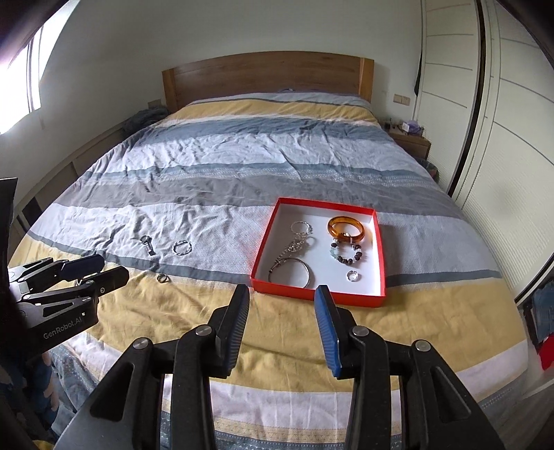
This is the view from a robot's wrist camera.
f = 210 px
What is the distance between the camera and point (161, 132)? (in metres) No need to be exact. 1.13 m
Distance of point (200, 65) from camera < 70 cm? No
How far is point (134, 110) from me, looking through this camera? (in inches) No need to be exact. 60 in
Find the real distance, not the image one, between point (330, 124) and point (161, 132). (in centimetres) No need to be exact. 107 cm
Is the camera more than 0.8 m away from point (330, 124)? Yes
